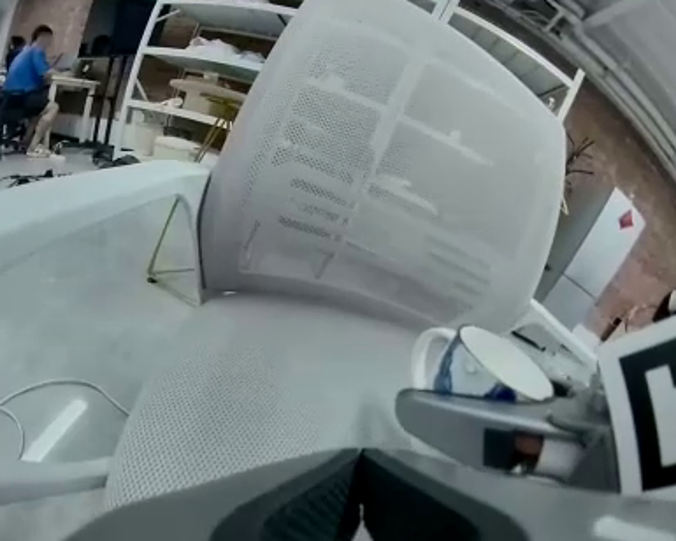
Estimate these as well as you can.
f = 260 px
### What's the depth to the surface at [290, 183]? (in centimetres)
Around 26.9 centimeters

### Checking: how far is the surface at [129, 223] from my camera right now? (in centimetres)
Around 119.4 centimeters

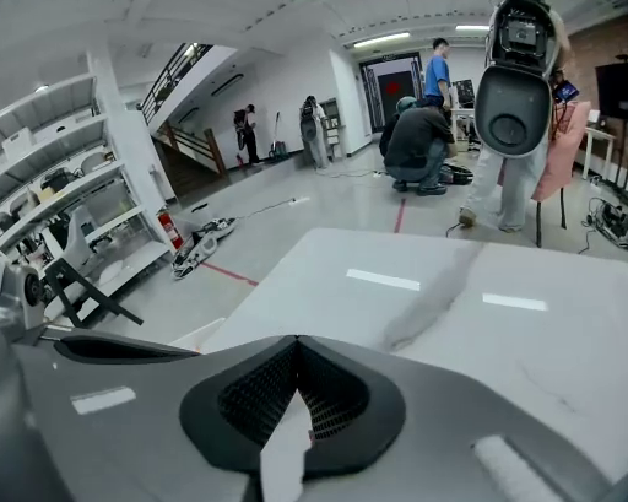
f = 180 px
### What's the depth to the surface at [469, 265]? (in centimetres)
Around 26.4 centimeters

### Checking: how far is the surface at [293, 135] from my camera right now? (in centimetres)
Around 388.5 centimeters

